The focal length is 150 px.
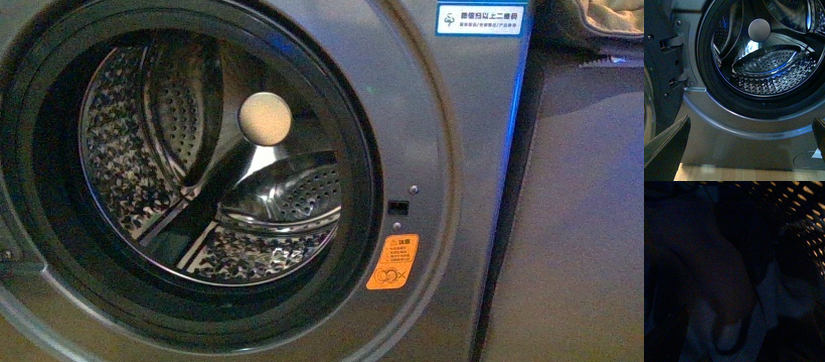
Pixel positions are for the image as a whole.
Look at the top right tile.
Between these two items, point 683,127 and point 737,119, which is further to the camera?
point 737,119

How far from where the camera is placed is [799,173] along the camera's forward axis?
22.81 inches

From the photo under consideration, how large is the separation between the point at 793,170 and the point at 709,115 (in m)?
0.420

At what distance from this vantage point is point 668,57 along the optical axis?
29.7cm

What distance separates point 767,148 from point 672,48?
0.420m

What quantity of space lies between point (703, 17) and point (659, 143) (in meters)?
0.295

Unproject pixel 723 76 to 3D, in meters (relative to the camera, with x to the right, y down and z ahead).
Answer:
(-0.034, -0.041, 0.443)

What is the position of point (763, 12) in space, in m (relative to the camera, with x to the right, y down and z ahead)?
(0.129, -0.351, 0.671)

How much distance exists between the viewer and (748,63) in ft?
2.607

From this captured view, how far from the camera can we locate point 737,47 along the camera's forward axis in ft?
2.485

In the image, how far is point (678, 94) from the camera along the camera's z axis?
362 millimetres

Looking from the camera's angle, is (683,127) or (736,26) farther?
(736,26)

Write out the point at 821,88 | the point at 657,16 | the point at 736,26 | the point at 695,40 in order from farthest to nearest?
1. the point at 736,26
2. the point at 821,88
3. the point at 695,40
4. the point at 657,16

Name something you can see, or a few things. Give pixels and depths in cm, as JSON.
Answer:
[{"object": "wooden floor", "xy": [729, 173], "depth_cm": 58.2}]

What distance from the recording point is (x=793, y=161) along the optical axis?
0.547 m

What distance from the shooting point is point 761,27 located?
701 mm

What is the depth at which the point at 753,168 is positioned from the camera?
0.597m

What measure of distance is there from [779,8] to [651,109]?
0.675 m
